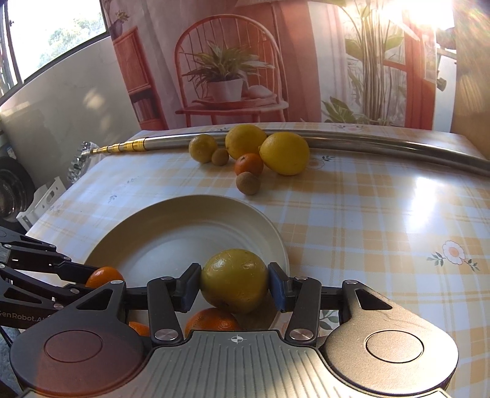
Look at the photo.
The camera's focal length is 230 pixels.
Side to side, the width of the lemon located at column 284, row 152 is about 60 mm.
The straight-line distance between the lemon located at column 284, row 152 and the cream plate located at column 177, row 232 is 152 mm.
The lemon located at column 284, row 152 sits 259 mm from the camera.
